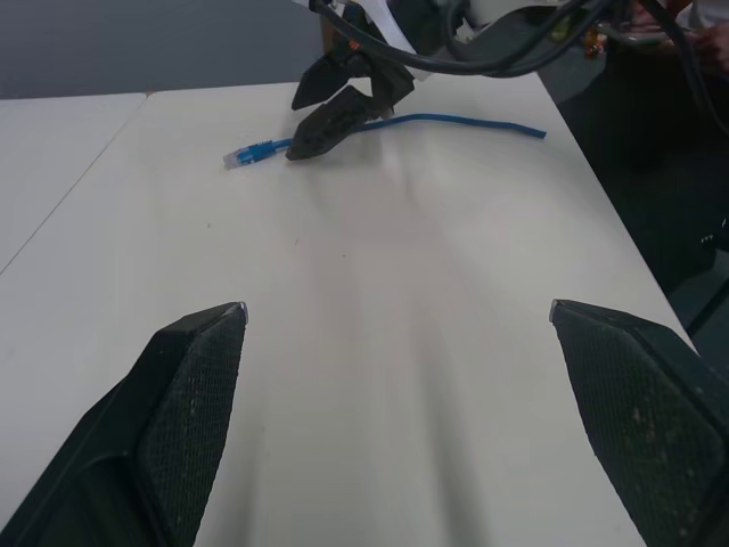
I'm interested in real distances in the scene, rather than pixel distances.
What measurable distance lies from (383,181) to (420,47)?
114mm

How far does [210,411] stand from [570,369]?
0.073 meters

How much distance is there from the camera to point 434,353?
0.789ft

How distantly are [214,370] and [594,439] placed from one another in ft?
0.239

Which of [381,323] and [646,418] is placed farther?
[381,323]

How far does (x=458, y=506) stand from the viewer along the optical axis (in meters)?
0.186

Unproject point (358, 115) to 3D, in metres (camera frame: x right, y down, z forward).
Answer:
(-0.005, -0.116, 0.324)

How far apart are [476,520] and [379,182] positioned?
0.254 m

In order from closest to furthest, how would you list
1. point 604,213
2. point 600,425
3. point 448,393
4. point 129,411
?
point 129,411 → point 600,425 → point 448,393 → point 604,213

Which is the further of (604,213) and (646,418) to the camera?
(604,213)

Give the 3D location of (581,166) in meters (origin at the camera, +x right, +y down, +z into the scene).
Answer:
(0.188, -0.094, 0.386)

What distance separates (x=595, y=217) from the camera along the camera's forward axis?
1.059 feet

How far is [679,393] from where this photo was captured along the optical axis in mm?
62

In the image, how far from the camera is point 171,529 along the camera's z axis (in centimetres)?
6.3

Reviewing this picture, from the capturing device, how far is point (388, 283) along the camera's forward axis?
0.283 m

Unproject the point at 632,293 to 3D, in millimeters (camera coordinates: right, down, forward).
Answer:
(161, 11, 268)

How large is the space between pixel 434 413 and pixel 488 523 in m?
0.053

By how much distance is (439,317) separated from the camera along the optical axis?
10.18 inches

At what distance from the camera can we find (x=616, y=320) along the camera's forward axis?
0.080 metres

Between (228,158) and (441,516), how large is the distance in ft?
1.090

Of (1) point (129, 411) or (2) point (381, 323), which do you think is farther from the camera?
(2) point (381, 323)

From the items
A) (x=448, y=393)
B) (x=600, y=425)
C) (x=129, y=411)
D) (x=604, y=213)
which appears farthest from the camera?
(x=604, y=213)

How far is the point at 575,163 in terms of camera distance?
0.391m
